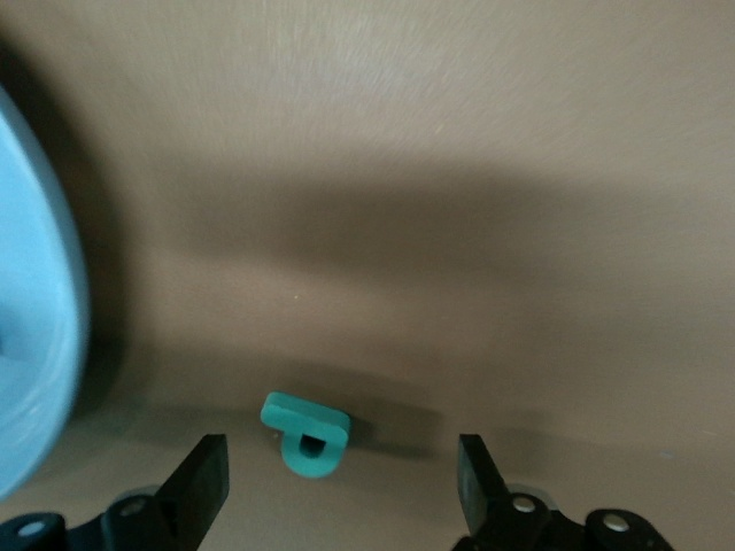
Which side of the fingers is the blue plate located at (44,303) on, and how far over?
left 9.2 cm

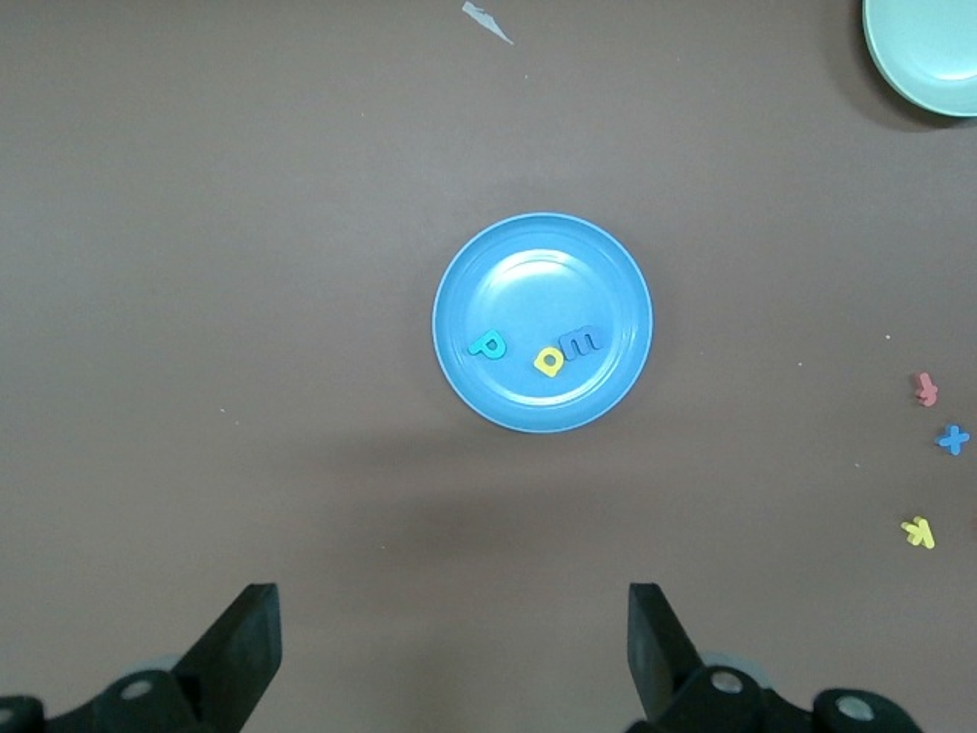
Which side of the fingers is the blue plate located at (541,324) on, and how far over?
right 5.4 cm

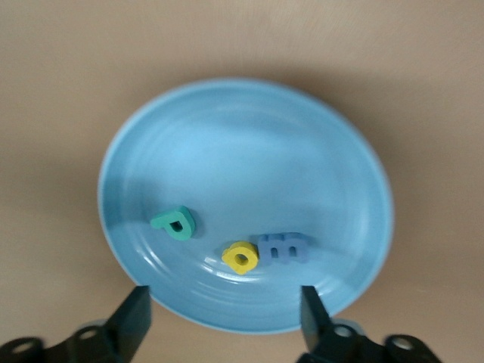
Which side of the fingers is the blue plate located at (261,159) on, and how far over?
right 2.2 cm

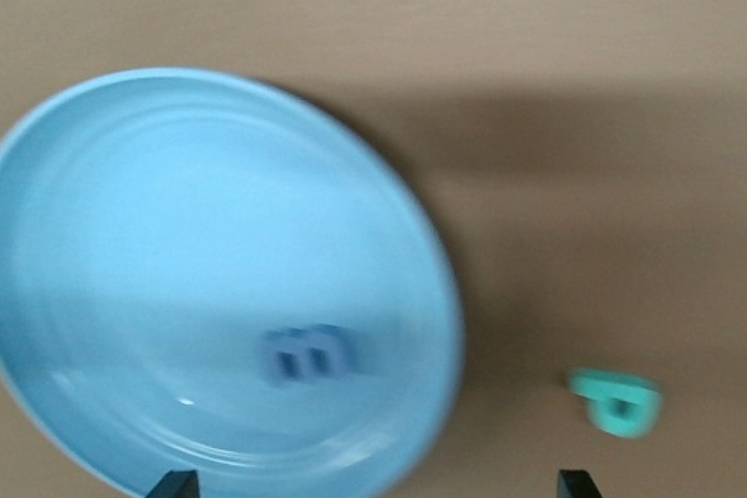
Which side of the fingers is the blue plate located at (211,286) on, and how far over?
left 7.6 cm

